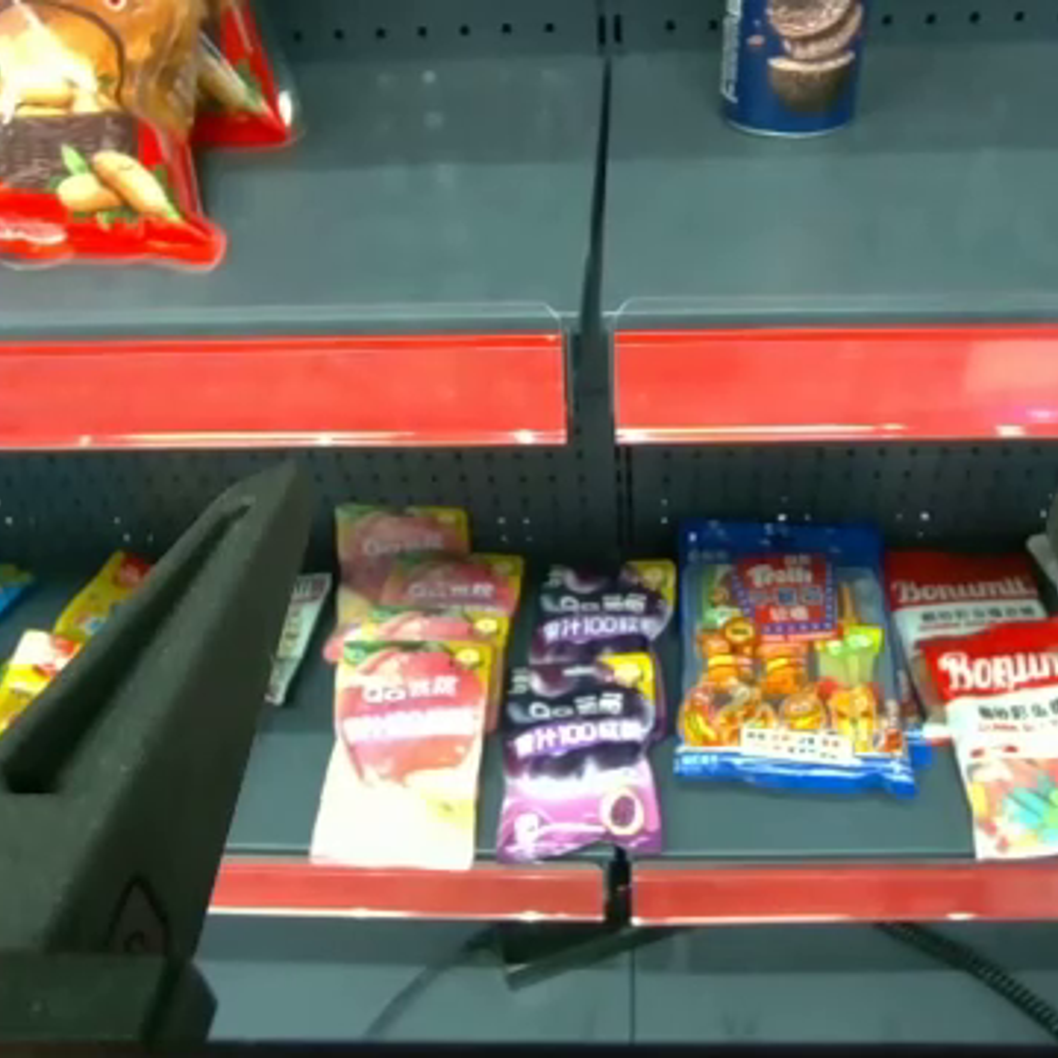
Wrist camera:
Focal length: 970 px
I'm curious how wide the blue packet located at 794,721 is. In centimeters, please.
Answer:
14.7 cm
I'm curious how wide the purple packet located at 577,706 is. In centimeters, please.
Answer:
9.5 cm
Which is nearer to us in this shot, the purple packet located at 577,706 or the can located at 800,98?
Answer:
the can
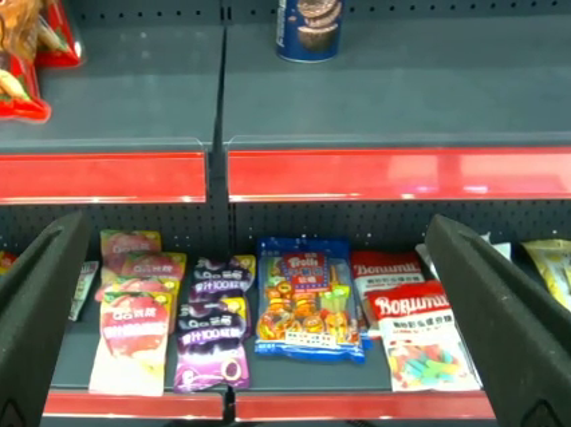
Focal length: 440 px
Which is nearer to us in this shot, the blue packet located at 310,308 or the can located at 312,39?
Answer:
the can
